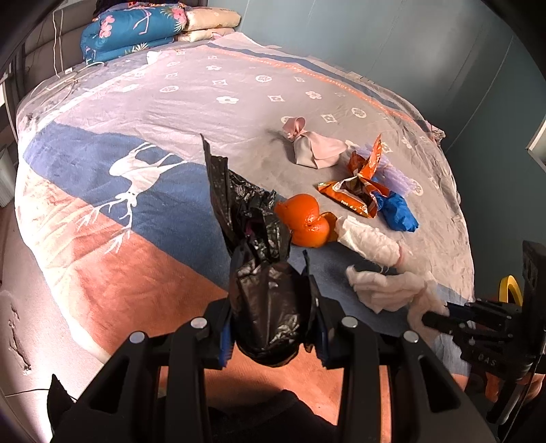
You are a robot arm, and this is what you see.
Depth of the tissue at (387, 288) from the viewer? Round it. 17 centimeters.
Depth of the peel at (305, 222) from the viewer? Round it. 19 centimeters.
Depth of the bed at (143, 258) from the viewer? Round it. 16 centimeters.
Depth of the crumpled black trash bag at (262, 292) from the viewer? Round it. 9 centimeters.
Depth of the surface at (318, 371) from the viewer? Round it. 14 centimeters.
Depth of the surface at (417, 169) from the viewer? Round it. 41 centimeters.
